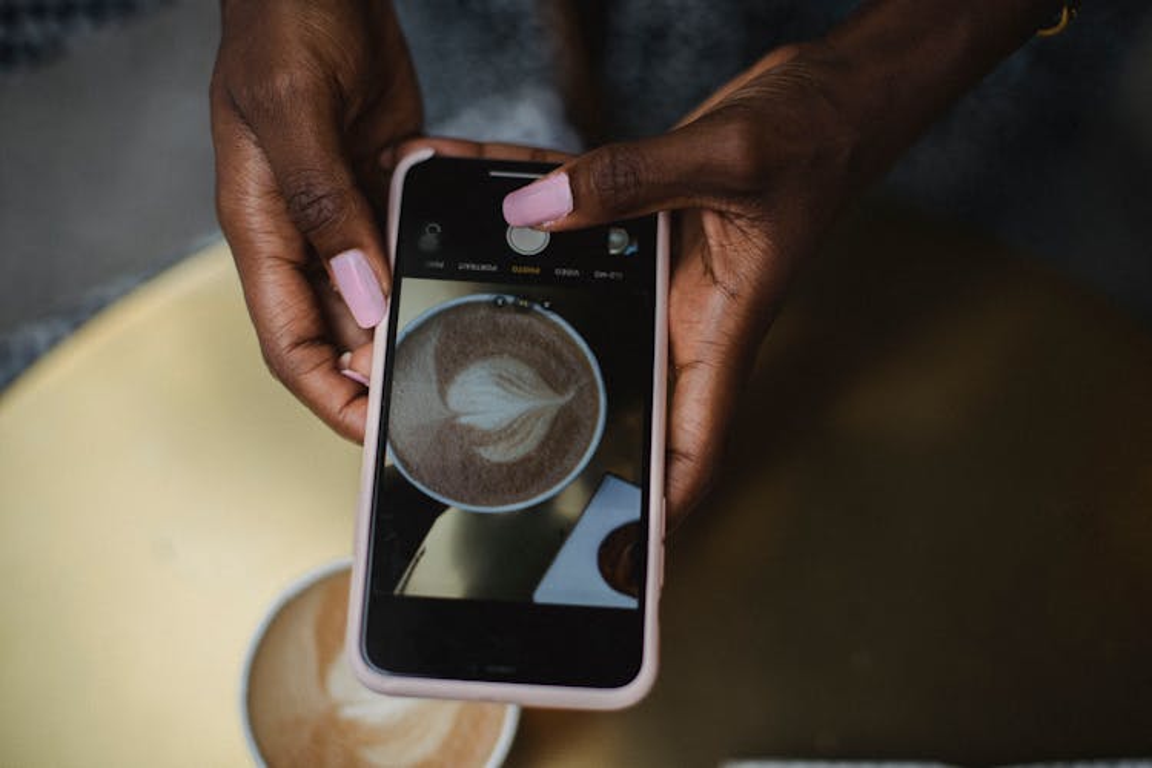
<question>What's the distance to the smartphone located at [513, 450] from the camera position?
Options: 1441 mm | 700 mm | 340 mm | 2965 mm</question>
<answer>340 mm</answer>
<question>What's the camera depth reading for the pink phone case located at [655, 532]?
Options: 173 mm | 333 mm</question>
<answer>333 mm</answer>
<question>Can you estimate how far the smartphone located at [513, 450] is from the pink phone case located at [655, 532]?
Options: 72 mm | 45 mm</question>
<answer>45 mm</answer>
<question>Let me check the distance from the spot at pixel [794, 74] to the spot at pixel [612, 489].
Options: 136 mm | 29 mm | 63 mm</question>
<answer>136 mm</answer>
<question>In this picture, how far from the camera is the spot at pixel [612, 489]?
Options: 2499 mm | 1283 mm | 338 mm | 658 mm</question>
<answer>338 mm</answer>
<question>Is the spot at pixel [254, 559] out past 300 mm from the camera?
Options: No | Yes</question>
<answer>Yes</answer>
<question>Find the depth of the spot at pixel [794, 74].
Options: 770 mm | 1617 mm | 366 mm | 3399 mm</question>
<answer>366 mm</answer>
<question>Find the distance between the spot at pixel [28, 453] and the camera.
Options: 388 mm | 1382 mm | 2608 mm | 732 mm</question>
<answer>388 mm</answer>
